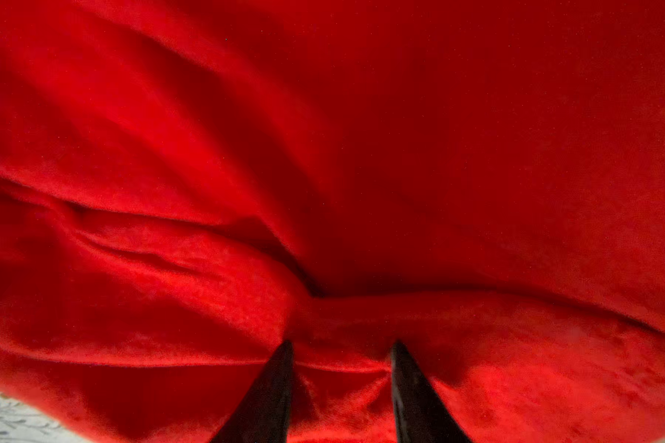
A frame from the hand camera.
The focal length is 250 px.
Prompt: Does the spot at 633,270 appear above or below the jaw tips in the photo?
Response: Above.

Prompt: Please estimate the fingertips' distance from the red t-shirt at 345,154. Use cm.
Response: Approximately 7.1 centimetres.

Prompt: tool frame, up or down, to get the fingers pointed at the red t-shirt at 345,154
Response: Up.

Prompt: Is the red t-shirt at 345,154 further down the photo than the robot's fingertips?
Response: No.

